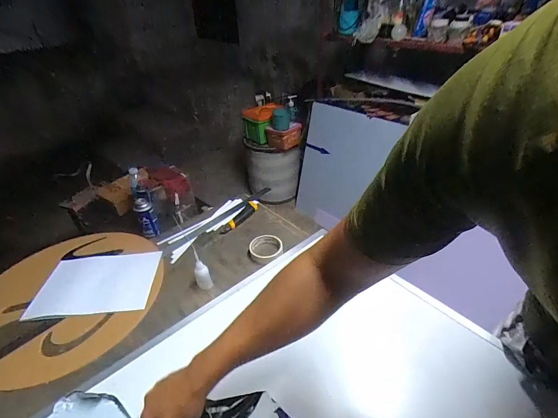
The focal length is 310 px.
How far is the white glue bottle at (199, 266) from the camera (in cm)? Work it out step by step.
Edges: (192, 244), (207, 290)
Actual size ~ 11.4 cm
Apparent size = sqrt((207 - 192)**2 + (290 - 244)**2) = 48 px
Depth = focal length * actual size / apparent size = 310 * 11.4 / 48 = 73.6 cm
